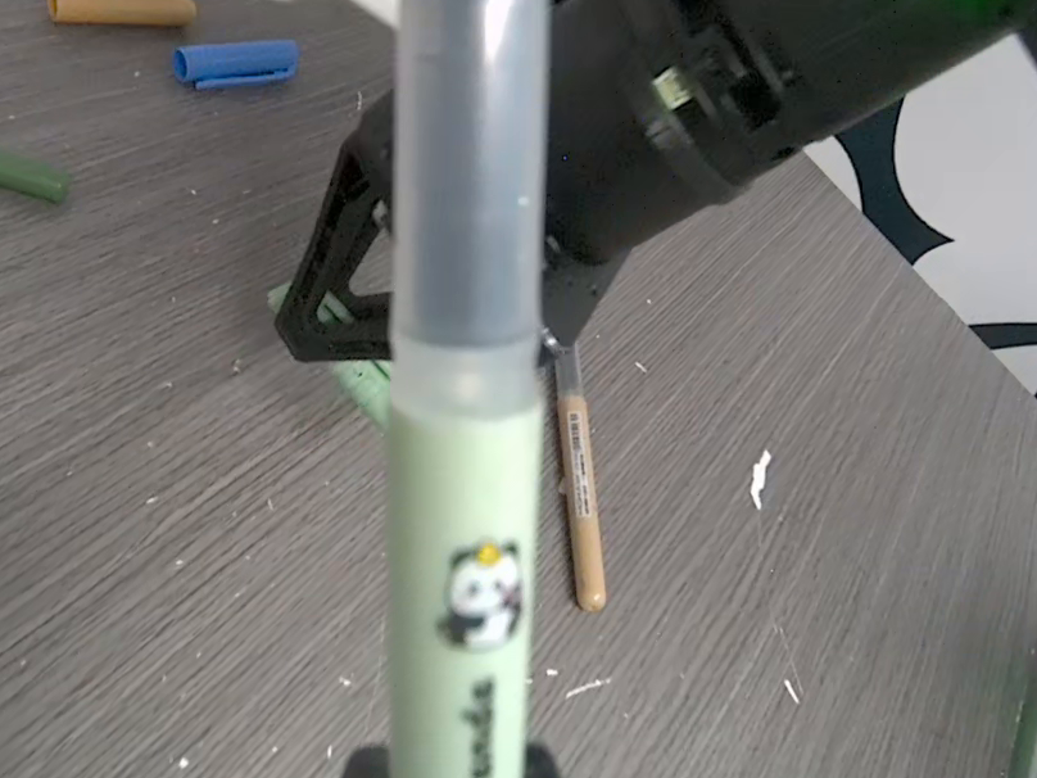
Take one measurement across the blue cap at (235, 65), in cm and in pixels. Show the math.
Actual size ≈ 5.6 cm
Opposite edges: (173, 69), (298, 61)
Apparent size = √((298 - 173)² + (69 - 61)²) = 125 px
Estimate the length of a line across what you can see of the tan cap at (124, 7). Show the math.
Actual size ≈ 6.0 cm
Opposite edges: (46, 4), (197, 10)
Apparent size = √((197 - 46)² + (10 - 4)²) = 151 px
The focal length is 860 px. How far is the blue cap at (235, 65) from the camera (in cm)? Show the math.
Distance = focal length × actual size / apparent size = 860 × 5.6 / 125 = 38.5 cm
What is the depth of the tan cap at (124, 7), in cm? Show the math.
Distance = focal length × actual size / apparent size = 860 × 6.0 / 151 = 34.2 cm
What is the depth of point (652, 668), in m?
0.310
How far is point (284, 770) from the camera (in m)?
0.234
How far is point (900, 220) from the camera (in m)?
0.647
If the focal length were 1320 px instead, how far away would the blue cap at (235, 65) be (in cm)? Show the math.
Distance = focal length × actual size / apparent size = 1320 × 5.6 / 125 = 59.1 cm
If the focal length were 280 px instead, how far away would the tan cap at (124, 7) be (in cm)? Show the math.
Distance = focal length × actual size / apparent size = 280 × 6.0 / 151 = 11.1 cm
